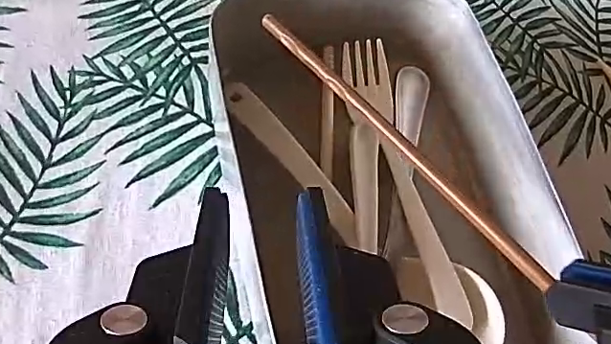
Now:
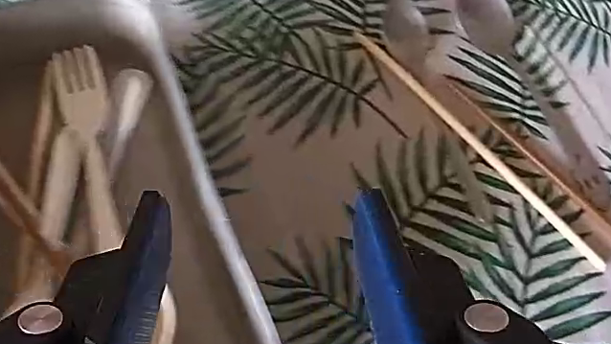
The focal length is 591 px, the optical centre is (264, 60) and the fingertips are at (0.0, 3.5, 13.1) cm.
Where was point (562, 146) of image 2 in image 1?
out of view
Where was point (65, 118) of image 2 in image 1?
[356, 111]
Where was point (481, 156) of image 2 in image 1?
out of view
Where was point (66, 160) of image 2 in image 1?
[365, 156]
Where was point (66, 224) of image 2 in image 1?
[377, 224]
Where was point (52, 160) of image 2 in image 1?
[351, 155]
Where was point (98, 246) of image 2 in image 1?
[423, 250]
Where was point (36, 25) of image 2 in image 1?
[327, 8]
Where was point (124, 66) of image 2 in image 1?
[404, 64]
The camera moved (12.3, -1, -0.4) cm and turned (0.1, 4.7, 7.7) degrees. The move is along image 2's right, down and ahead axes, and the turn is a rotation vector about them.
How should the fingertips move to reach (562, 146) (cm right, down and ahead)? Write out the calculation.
Match in image 1: out of view, so can't triangulate
Estimated depth ≈ 30.9 cm
Right of the camera ≈ 17.3 cm
Down from the camera ≈ 5.0 cm
Offset = (right, down, depth) - fingertips = (17.3, 5.0, 30.9) - (0.0, 3.5, 13.1) = (17.3, 1.5, 17.8) cm
Between the fingers? no
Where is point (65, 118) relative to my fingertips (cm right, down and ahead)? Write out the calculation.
Match in image 1: (356, 111)
Lens distortion: small
With the camera's turn undone = (356, 111) rotated by (-0.1, -4.7, -7.7) degrees = (313, 102)
Shift in x = 313 - 65 = 248 px
Pixels from centre = 313 - 264 = 49 px
Depth = (focal length × move right - pixels from centre × move ahead) / shift = (591 × 12.3 - 49 × (-0.4)) / 248 = (7269.3 - (-19.6)) / 248 = 7288.9 / 248 = 29.4 cm
Right of the camera ≈ -10.3 cm
Down from the camera ≈ 3.0 cm
Offset = (right, down, depth) - fingertips = (-10.3, 3.0, 29.4) - (0.0, 3.5, 13.1) = (-10.3, -0.5, 16.3) cm
Between the fingers? no
